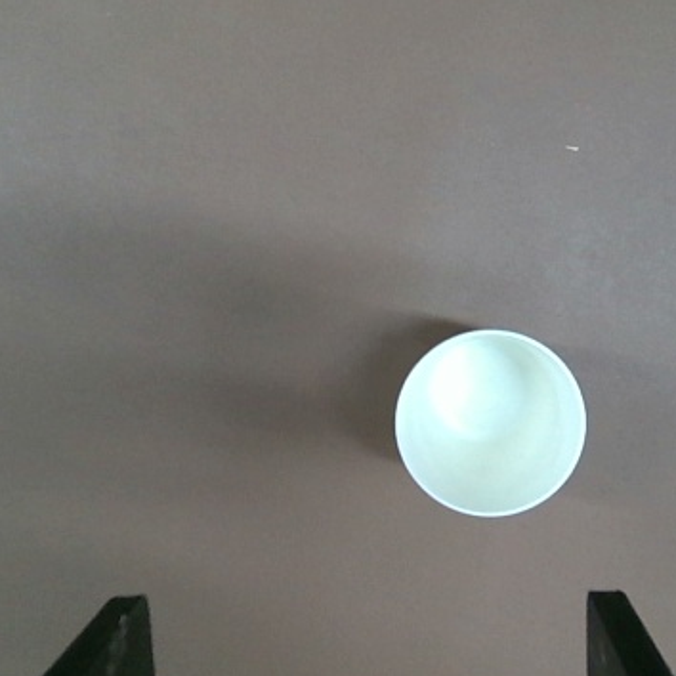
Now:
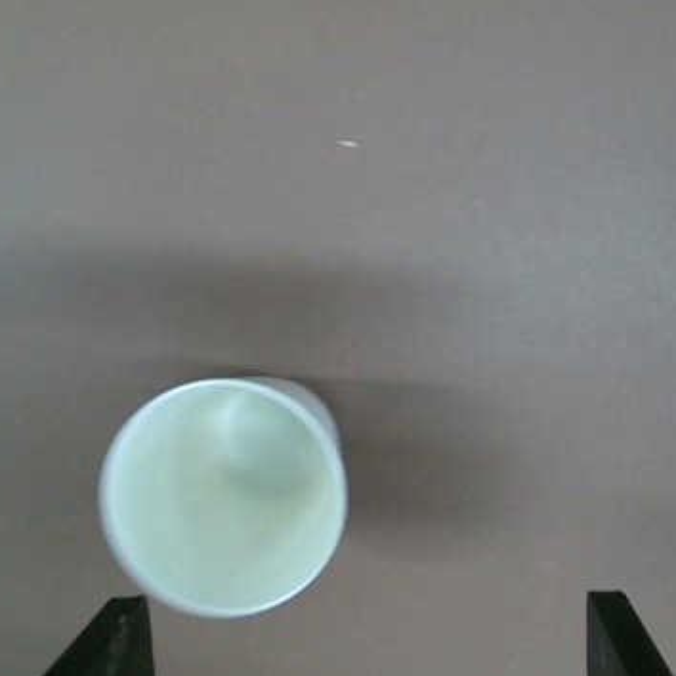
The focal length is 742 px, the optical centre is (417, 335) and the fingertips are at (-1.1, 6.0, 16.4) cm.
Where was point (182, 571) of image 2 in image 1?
[433, 479]
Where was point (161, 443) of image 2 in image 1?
[420, 383]
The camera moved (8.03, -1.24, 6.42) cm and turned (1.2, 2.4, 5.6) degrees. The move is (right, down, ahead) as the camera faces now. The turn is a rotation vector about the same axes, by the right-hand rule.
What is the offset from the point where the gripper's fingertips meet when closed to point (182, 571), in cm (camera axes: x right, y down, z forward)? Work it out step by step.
Same point in image 1: (433, 479)
Lens distortion: small
Corrected for the turn = (433, 479) rotated by (-1.2, -2.4, -5.6) degrees = (417, 494)
Disparity in x = 417 - 182 = 235 px
Pixels from centre = 417 - 417 = 0 px
Depth = (focal length * move right - pixels from centre * move ahead) / disparity = (742 * 8.03 - 0 * 6.42) / 235 = (5958.26 - 0) / 235 = 5958.26 / 235 = 25.4 cm
Right of the camera = (x - centre x) * depth / focal length = (182 - 417) * 25.4 / 742 = -8.0 cm
Down from the camera = (y - centre y) * depth / focal length = (571 - 335) * 25.4 / 742 = 8.1 cm
From the fingertips = (right, down, depth) - fingertips = (-8.0, 8.1, 25.4) - (-1.1, 6.0, 16.4) = (-6.9, 2.1, 9.0) cm
Would the fingertips close on that exact spot? no
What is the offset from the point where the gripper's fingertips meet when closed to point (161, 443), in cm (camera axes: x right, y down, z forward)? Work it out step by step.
Same point in image 1: (420, 383)
Lens distortion: small
Corrected for the turn = (420, 383) rotated by (-1.2, -2.4, -5.6) degrees = (394, 400)
Disparity in x = 394 - 161 = 233 px
Pixels from centre = 394 - 417 = -23 px
Depth = (focal length * move right - pixels from centre * move ahead) / disparity = (742 * 8.03 - (-23) * 6.42) / 233 = (5958.26 - (-147.66)) / 233 = 6105.92 / 233 = 26.2 cm
Right of the camera = (x - centre x) * depth / focal length = (161 - 417) * 26.2 / 742 = -9.0 cm
Down from the camera = (y - centre y) * depth / focal length = (443 - 335) * 26.2 / 742 = 3.8 cm
From the fingertips = (right, down, depth) - fingertips = (-9.0, 3.8, 26.2) - (-1.1, 6.0, 16.4) = (-7.9, -2.2, 9.8) cm
Would the fingertips close on that exact spot? no
